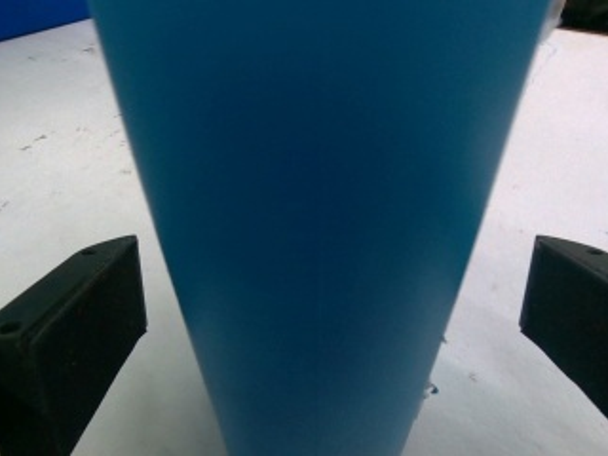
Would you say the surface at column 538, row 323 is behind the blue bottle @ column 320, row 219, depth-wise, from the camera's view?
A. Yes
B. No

A

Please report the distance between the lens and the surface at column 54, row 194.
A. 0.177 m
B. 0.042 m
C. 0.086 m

A

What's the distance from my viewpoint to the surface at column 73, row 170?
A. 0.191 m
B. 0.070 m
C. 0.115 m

A

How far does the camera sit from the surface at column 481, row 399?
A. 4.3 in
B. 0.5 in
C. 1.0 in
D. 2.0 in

A

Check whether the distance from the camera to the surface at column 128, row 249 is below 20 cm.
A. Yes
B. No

A

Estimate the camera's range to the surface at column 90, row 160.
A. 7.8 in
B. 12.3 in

A

